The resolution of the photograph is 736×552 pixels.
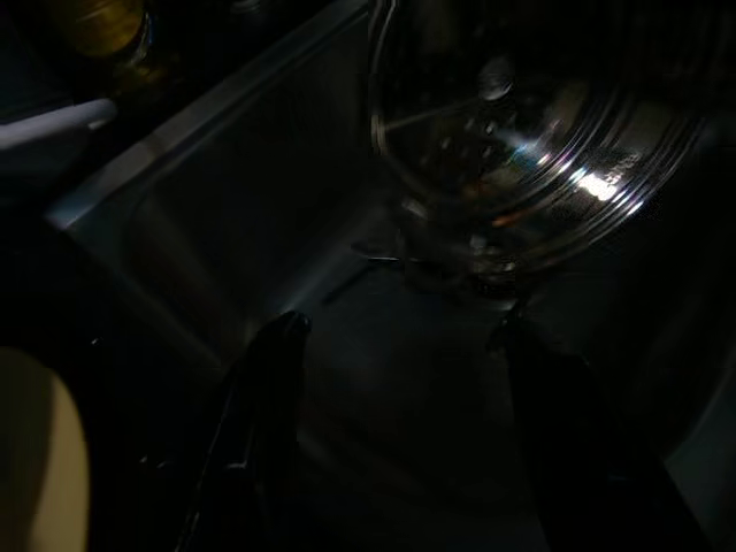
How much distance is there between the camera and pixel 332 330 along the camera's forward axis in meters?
0.458

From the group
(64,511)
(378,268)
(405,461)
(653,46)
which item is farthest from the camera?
(378,268)

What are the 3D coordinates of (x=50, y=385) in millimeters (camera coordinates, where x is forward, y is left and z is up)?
(174, 120, -43)

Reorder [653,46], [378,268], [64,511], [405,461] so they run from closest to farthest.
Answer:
1. [64,511]
2. [653,46]
3. [405,461]
4. [378,268]

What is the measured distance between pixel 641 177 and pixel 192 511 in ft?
0.933

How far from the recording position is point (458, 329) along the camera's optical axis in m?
0.437

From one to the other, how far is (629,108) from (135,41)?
37.2 centimetres

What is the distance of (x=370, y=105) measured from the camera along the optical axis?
0.281 metres

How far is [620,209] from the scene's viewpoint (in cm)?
27.3

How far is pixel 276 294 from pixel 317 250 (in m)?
0.065

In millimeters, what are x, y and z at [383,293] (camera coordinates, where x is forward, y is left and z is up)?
(475, -13, -23)

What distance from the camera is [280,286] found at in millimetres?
470

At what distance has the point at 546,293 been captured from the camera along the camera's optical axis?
436 mm

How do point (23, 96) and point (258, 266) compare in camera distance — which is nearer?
point (23, 96)

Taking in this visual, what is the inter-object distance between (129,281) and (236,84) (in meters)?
0.197

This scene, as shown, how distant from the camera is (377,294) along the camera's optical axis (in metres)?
0.475

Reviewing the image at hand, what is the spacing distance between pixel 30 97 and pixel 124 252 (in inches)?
4.47

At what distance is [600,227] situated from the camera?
0.281 metres

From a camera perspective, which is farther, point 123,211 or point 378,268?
point 378,268

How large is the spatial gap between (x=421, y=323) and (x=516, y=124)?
0.706ft

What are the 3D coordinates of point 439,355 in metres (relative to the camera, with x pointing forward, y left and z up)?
(0.424, -0.062, -0.077)

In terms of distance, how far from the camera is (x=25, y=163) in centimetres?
29.0

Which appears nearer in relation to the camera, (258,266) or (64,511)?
(64,511)
